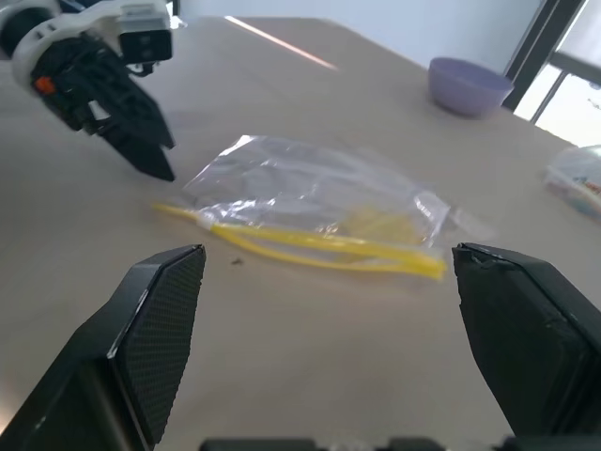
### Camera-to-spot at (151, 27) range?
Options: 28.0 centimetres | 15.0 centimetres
28.0 centimetres

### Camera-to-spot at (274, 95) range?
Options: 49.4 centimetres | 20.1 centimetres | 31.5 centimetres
49.4 centimetres

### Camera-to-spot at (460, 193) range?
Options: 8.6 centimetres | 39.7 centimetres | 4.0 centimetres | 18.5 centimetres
39.7 centimetres

